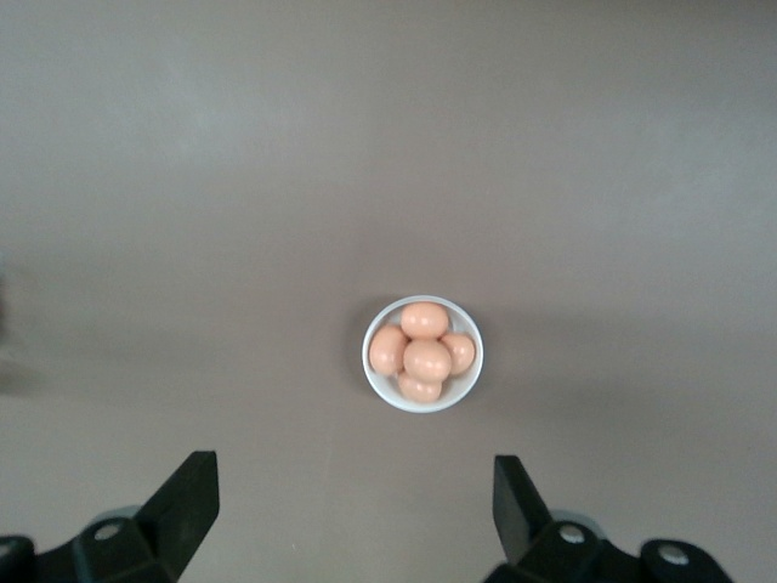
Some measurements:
Q: Would a sleeve tailored to the bowl at [457, 385] be too loose on the orange-brown egg at [390, 340]?
A: yes
Q: To fill a windowsill from end to end, which would you need a smaller number of, the bowl at [457, 385] or the orange-brown egg at [390, 340]?
A: the bowl
